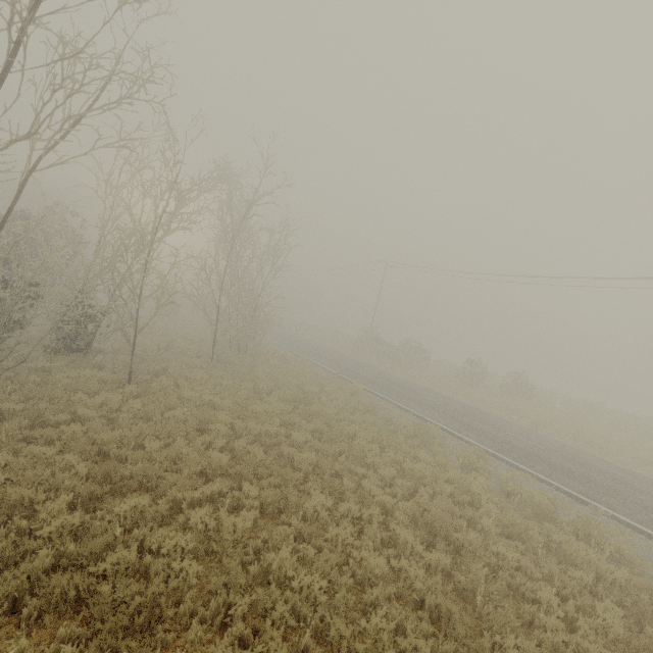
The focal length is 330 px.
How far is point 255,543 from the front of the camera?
6.25m

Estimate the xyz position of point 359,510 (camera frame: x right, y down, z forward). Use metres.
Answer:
(0.80, 4.44, 7.87)

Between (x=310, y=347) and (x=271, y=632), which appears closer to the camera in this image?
(x=271, y=632)

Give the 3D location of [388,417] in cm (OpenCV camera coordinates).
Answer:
(290, 429, 1535)

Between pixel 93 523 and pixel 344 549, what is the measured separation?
4.65 meters

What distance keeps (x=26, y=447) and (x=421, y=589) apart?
934 centimetres

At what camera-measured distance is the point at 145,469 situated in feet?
24.7

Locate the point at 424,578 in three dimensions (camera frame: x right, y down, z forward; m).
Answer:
(1.81, 4.61, 5.99)

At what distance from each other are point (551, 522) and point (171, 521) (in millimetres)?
10084

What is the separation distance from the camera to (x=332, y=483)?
8328 mm

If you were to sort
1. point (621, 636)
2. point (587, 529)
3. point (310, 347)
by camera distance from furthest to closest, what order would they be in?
point (310, 347), point (587, 529), point (621, 636)

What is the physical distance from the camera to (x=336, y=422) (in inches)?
567

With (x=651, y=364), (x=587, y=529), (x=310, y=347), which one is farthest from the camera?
(x=651, y=364)

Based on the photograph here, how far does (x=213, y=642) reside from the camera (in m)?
4.57

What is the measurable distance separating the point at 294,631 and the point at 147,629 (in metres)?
2.06

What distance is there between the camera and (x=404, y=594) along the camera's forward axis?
5.92 m

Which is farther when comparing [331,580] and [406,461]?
[406,461]

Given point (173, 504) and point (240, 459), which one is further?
point (240, 459)

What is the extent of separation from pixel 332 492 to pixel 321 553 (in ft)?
7.23

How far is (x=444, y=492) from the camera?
9.21 m

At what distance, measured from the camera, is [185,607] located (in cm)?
475

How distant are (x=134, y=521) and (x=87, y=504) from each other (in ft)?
3.35
